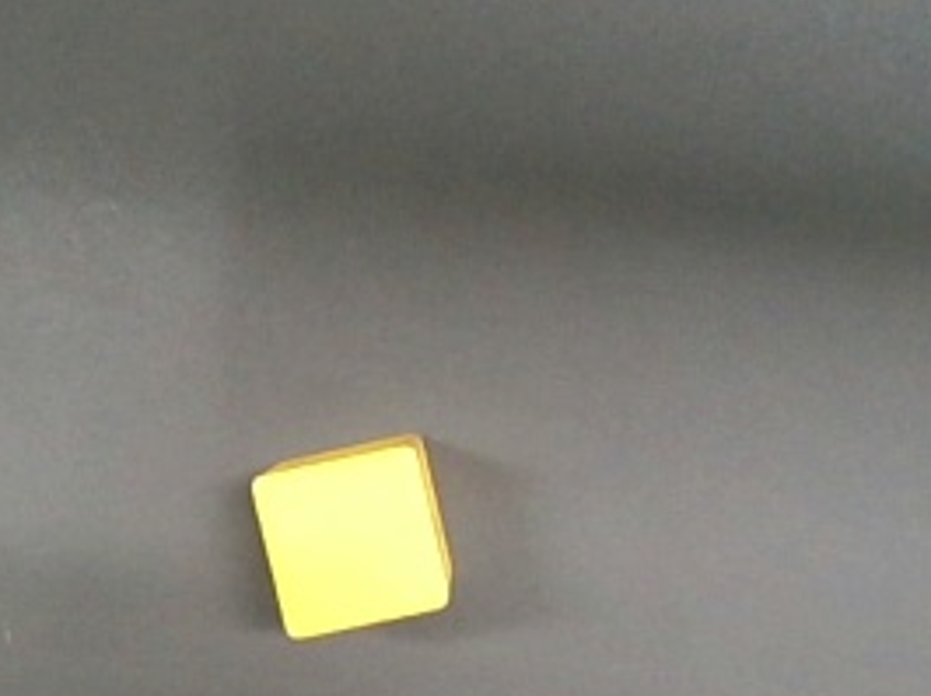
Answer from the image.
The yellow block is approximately 5.1 cm in width.
